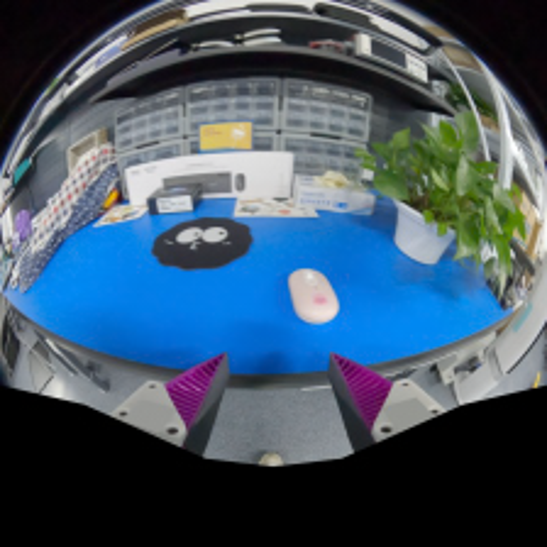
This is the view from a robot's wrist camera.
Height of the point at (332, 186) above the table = 7 cm
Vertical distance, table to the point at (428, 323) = 0 cm
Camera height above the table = 22 cm
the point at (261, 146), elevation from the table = 15 cm
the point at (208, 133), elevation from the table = 21 cm
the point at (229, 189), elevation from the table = 3 cm
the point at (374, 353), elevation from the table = 0 cm
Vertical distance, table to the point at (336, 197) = 4 cm
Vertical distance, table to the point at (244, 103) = 30 cm
